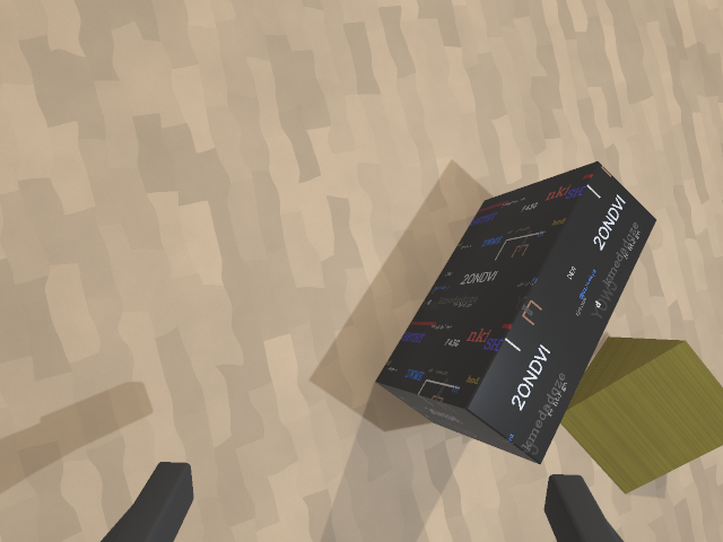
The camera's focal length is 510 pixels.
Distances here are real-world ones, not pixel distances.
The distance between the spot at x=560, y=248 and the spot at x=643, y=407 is 17.8 cm.
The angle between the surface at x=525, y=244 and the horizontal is 90 degrees.
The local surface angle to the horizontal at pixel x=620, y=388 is 38 degrees.
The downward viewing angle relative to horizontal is 68 degrees.
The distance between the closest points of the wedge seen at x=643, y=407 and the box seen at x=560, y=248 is 8.4 cm.
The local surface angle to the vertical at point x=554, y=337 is 90 degrees.
